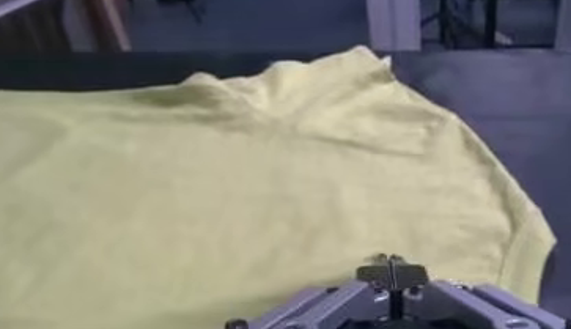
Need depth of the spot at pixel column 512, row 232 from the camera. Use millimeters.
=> About 273 mm.
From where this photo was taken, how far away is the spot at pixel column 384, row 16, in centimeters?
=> About 110.7 cm.
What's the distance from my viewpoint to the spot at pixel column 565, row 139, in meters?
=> About 0.339 m.
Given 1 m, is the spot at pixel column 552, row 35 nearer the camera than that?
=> Nope.
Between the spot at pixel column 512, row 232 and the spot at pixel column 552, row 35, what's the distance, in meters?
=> About 2.516 m.
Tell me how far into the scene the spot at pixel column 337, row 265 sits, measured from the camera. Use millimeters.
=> About 279 mm.
